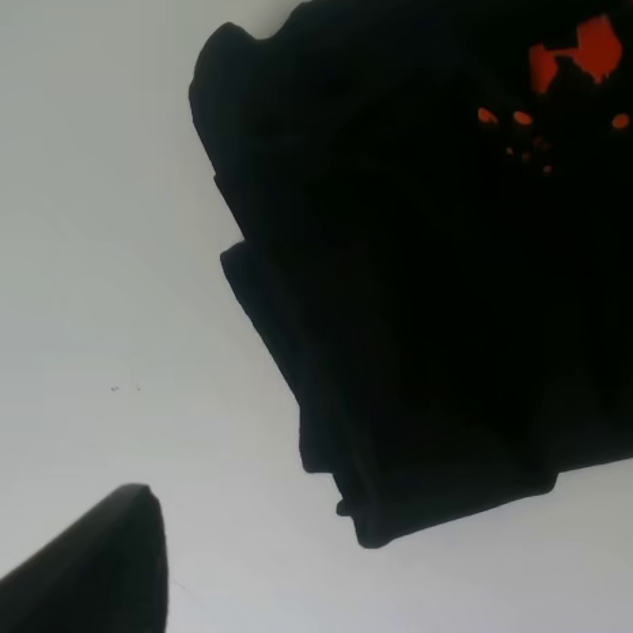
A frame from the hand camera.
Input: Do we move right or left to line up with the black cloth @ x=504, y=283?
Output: right
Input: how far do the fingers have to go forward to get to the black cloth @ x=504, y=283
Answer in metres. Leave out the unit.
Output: 0.118
